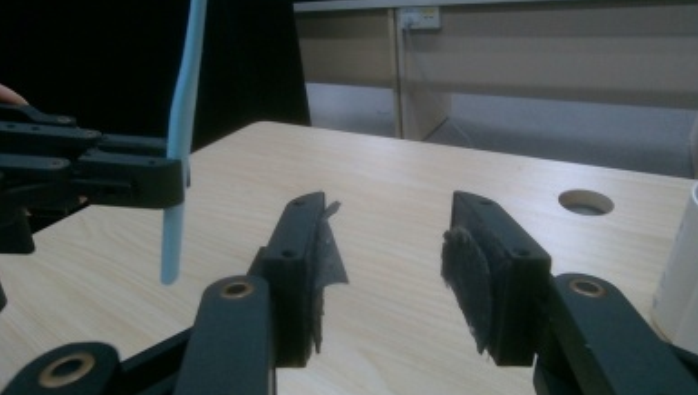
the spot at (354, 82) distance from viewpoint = 1.77 m
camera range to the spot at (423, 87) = 1.64 m
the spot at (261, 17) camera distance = 1.31 m
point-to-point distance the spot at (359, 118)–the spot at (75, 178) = 2.16 m
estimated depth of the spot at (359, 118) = 2.27 m
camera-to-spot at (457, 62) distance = 1.50 m
